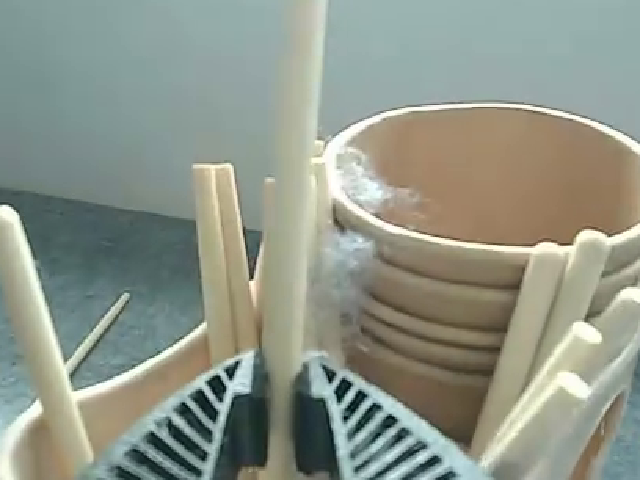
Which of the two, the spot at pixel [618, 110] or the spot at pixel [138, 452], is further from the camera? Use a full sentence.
Of the spot at pixel [618, 110] and the spot at pixel [138, 452], the more remote from the camera is the spot at pixel [618, 110].
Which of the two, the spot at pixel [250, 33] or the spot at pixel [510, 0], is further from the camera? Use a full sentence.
Of the spot at pixel [250, 33] and the spot at pixel [510, 0], the more remote from the camera is the spot at pixel [250, 33].
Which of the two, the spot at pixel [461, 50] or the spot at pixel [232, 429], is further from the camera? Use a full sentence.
Of the spot at pixel [461, 50] and the spot at pixel [232, 429], the more remote from the camera is the spot at pixel [461, 50].
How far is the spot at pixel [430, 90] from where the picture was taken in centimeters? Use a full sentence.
The range from the camera to the spot at pixel [430, 90] is 59.4 cm.
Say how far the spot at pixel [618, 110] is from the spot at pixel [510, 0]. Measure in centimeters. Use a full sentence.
The direct distance between the spot at pixel [618, 110] and the spot at pixel [510, 0] works out to 12.2 cm.
